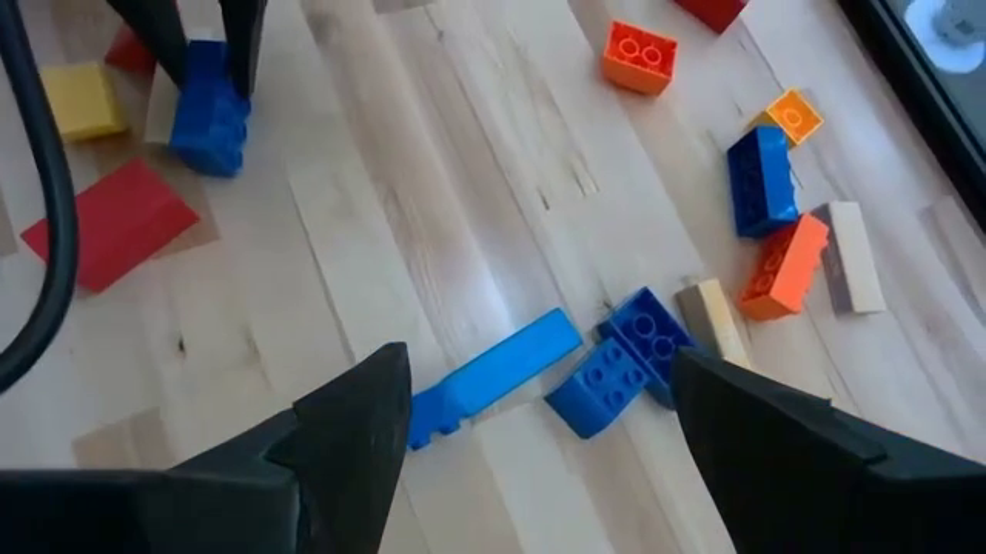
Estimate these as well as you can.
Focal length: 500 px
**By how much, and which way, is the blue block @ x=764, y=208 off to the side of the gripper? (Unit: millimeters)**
right 152 mm

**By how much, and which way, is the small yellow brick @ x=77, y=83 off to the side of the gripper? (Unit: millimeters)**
left 231 mm

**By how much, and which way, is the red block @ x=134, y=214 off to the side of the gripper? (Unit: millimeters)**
left 188 mm

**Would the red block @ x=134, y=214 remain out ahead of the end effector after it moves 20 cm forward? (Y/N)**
N

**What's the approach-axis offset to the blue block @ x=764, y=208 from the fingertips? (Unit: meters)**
0.208 m

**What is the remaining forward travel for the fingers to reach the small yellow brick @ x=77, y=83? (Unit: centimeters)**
18.1 cm

